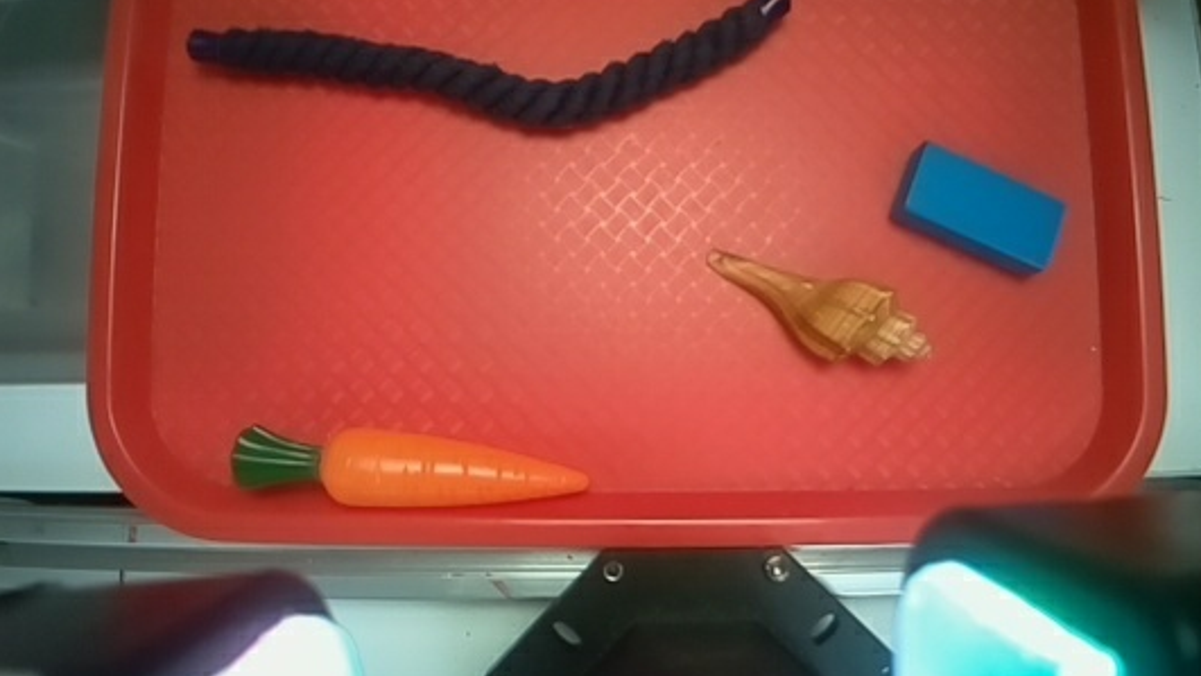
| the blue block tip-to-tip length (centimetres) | 6.4 |
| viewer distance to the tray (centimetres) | 28.4 |
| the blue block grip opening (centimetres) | 3.2 |
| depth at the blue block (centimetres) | 27.7 |
